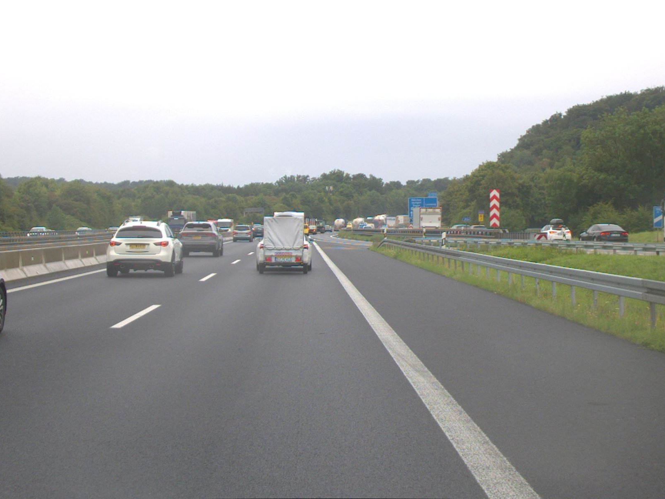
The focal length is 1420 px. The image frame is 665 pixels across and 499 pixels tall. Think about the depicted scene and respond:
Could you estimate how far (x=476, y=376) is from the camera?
14471 millimetres

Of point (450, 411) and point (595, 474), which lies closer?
point (595, 474)

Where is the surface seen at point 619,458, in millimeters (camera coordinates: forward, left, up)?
(9445, -1901, -1377)

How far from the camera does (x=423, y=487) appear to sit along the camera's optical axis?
829 centimetres

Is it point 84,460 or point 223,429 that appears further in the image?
point 223,429

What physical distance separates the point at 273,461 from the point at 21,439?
209 cm

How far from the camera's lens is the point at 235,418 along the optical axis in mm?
11169

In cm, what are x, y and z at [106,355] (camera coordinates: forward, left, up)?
(1643, 262, -122)

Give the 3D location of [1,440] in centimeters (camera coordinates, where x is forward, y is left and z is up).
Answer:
(1005, 234, -134)

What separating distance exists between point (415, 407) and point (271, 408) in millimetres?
1209

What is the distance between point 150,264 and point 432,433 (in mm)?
30704

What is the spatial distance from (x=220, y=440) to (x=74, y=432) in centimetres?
115

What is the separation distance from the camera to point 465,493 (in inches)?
319

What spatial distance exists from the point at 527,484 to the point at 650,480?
885 millimetres

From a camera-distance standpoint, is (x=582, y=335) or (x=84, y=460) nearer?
(x=84, y=460)

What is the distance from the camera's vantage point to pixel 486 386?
13.7 m

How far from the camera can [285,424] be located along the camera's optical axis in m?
11.0

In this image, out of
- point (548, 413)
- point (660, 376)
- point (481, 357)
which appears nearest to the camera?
point (548, 413)

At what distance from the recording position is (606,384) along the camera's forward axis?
13856 millimetres

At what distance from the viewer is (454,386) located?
43.2 ft

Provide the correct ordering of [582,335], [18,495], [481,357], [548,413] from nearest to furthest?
[18,495] → [548,413] → [481,357] → [582,335]

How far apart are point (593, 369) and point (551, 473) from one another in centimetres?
664

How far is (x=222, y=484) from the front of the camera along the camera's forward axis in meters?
8.49
